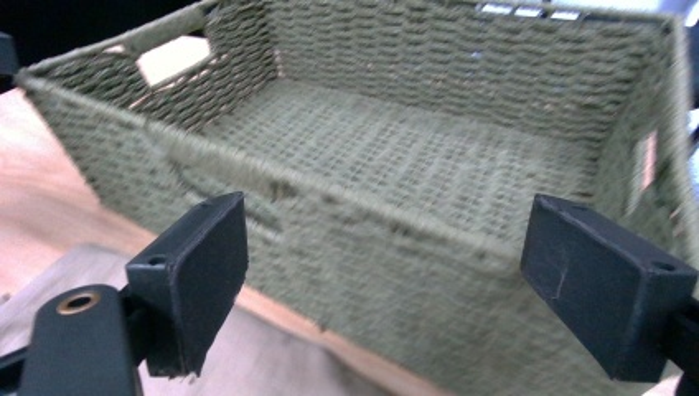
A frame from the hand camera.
Work out how far the surface at <274, 88> is from the camera's viewpoint. (Unit: inches) Say it as you would aloud.
Eighteen inches
Looking at this photo, what's the depth of the surface at <558, 108> in inches? Say it as you would aloud.
Twelve inches
Compute the depth of the surface at <602, 226> in camera coordinates. (Unit: inches) Say it as you would aloud.
Three inches
Which is nearest the camera out of the surface at <650, 80> and the surface at <168, 281>?
The surface at <168, 281>
Find the depth of the surface at <437, 334>. (Unit: inches) Say it as you would aloud.
Six inches
